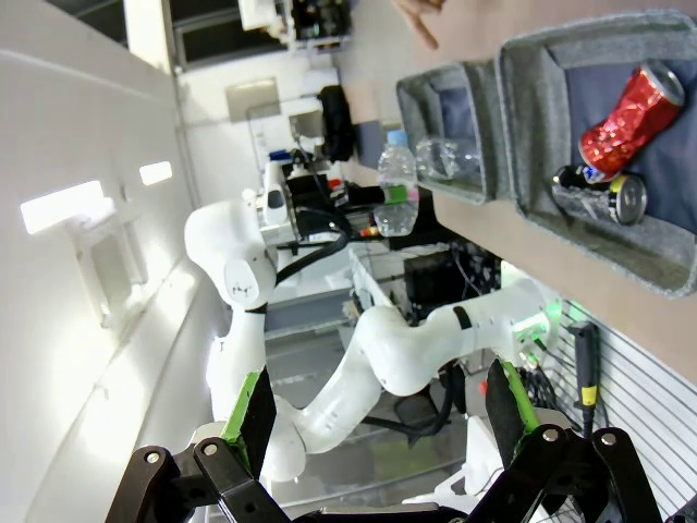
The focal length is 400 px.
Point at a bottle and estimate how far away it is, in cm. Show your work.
Pixel: (395, 217)
Endpoints: (394, 235), (400, 145)
Size in the image = √((400 − 394)² + (235 − 145)²) = 90 px
Physical size ≈ 14.2 cm
Distance from the camera = focal length × physical size / size in the image = 400 × 14.2 / 90 = 63.1 cm
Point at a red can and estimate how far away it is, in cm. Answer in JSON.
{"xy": [651, 100], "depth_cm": 23.7}
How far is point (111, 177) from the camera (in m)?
2.88
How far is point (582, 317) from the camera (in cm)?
66.9
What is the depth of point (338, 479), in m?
3.37
